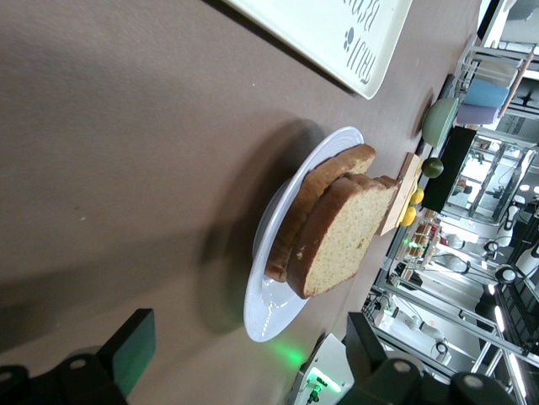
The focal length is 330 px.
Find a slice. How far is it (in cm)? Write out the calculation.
Pixel: (341, 225)
Endpoints: (307, 297), (365, 176)
Size in pixels = sqrt((365 - 307)^2 + (297 - 176)^2) = 134 px
Real size ≈ 10.8 cm
Distance from the camera = focal length * real size / size in pixels = 330 * 10.8 / 134 = 26.6 cm
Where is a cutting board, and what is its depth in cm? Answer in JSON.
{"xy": [410, 169], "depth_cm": 87.6}
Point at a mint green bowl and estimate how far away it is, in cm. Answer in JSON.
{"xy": [439, 118], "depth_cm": 81.0}
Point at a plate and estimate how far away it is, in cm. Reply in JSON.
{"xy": [272, 305], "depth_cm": 32.0}
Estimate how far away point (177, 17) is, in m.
0.141
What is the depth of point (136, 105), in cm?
14.1
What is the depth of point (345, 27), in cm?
27.3
